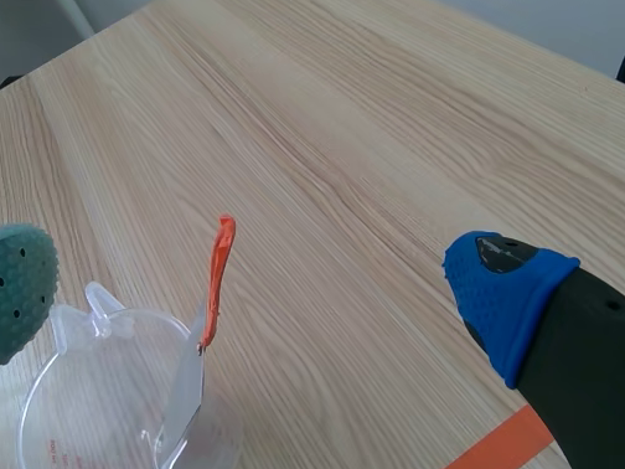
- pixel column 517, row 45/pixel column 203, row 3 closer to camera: Pixel column 517, row 45
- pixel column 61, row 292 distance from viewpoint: 37.8 centimetres
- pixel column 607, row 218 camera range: 30.5 centimetres
